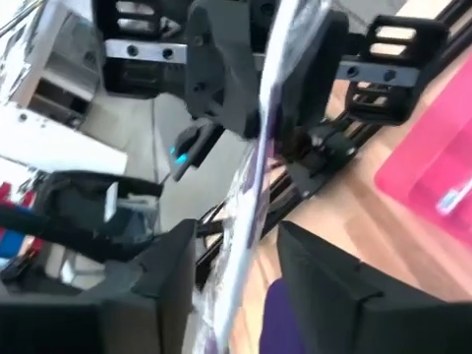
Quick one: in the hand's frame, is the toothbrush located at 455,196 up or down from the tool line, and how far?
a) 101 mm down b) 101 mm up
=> a
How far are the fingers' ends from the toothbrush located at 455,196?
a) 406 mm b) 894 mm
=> a
